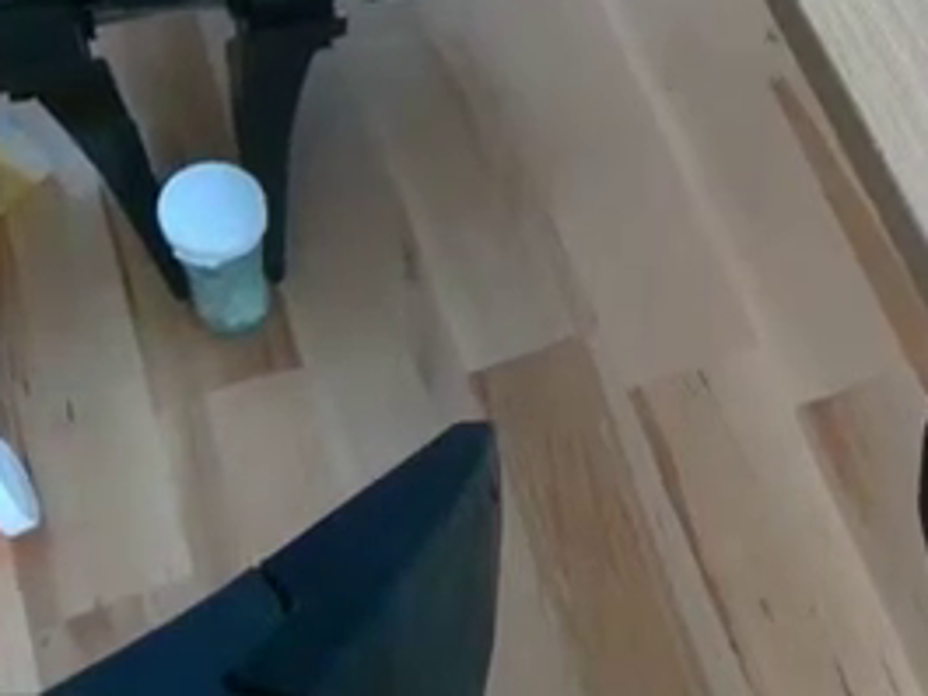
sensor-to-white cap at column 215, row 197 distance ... 29 cm.
